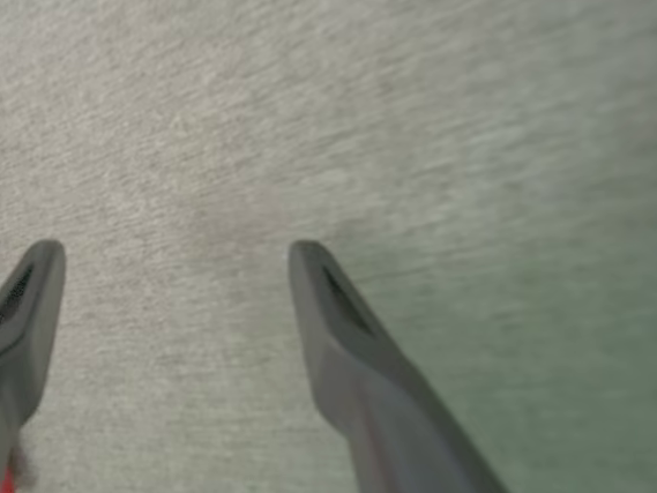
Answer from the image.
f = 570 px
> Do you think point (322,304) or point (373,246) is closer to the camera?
point (322,304)
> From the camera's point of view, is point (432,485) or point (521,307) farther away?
point (521,307)
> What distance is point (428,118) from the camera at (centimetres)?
10.8
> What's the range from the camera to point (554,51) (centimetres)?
10.1
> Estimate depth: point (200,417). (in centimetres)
13.4
